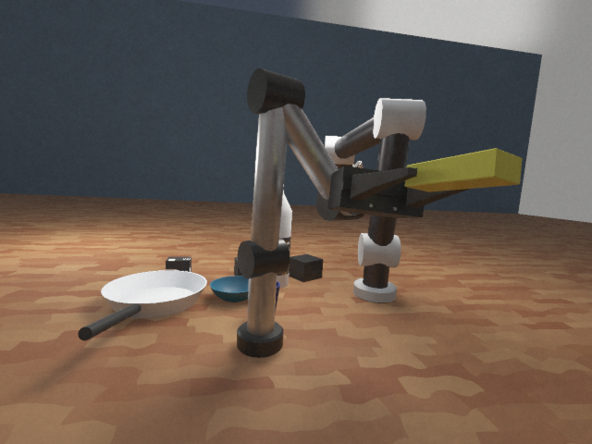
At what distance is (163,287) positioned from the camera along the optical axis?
0.848 meters

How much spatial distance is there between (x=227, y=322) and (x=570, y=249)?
7.178ft

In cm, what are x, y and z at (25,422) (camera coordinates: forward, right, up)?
(37.7, -34.3, -25.4)

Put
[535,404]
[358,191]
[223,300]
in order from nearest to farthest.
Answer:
[358,191], [535,404], [223,300]

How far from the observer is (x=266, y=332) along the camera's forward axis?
1.818 feet

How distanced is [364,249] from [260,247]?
1.273 ft

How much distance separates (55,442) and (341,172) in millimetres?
477

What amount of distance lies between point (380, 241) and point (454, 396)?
412mm

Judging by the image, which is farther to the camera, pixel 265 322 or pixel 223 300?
pixel 223 300

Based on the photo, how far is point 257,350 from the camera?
53.4 cm

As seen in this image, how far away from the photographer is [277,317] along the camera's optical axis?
70.4cm

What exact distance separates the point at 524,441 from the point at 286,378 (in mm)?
331

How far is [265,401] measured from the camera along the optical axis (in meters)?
0.433

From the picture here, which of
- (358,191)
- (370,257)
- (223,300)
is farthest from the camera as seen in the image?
(370,257)

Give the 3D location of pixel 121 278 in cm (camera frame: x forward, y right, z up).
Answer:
(78.7, -46.2, -15.1)

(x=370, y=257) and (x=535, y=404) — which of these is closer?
(x=535, y=404)

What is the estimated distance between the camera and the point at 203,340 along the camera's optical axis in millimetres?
587

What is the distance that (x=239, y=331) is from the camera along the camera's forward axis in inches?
22.14

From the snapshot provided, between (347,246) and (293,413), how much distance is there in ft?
3.917

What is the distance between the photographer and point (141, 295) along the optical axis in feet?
2.563

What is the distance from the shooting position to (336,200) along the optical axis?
40.7 cm

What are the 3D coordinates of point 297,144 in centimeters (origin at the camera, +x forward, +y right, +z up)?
(51.1, 0.2, 13.3)

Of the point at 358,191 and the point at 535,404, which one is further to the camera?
the point at 535,404
